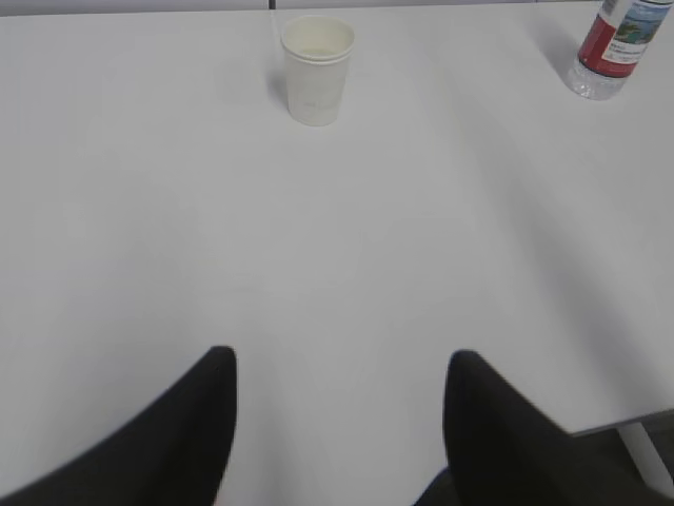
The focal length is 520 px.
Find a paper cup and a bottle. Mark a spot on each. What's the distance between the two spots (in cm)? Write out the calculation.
Paper cup: pixel (317, 42), depth: about 52.2 cm
Bottle: pixel (626, 25), depth: about 53.0 cm
Difference across the image: about 31.3 cm
Depth difference = 53.0 - 52.2 = 0.8 cm
Straight-line distance = sqrt(difference across the image^2 + depth difference^2) = sqrt(31.3^2 + 0.8^2) = 31.3 cm
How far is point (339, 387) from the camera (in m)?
0.357
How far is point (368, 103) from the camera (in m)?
0.559
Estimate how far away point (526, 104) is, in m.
0.582
